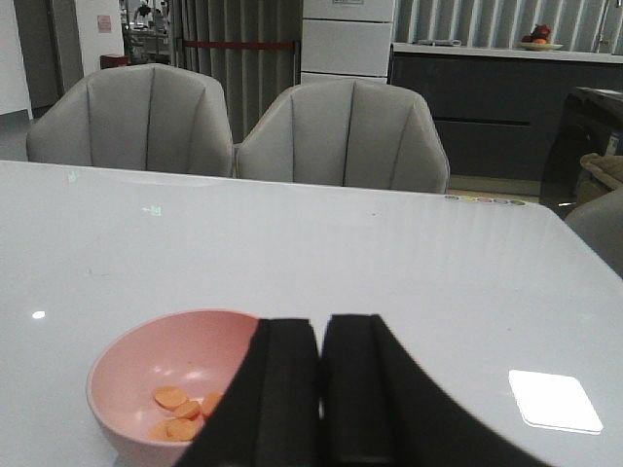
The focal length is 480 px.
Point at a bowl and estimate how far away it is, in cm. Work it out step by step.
Position in the image: (191, 350)
Edge pixels: (117, 339), (203, 396)
Size in the image = √((203 - 117)² + (396 - 339)²) = 103 px
Actual size ≈ 7.7 cm
Depth = focal length × actual size / size in the image = 480 × 7.7 / 103 = 35.9 cm
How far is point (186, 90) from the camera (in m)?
1.166
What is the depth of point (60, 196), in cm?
77.7
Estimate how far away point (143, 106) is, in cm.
120.1
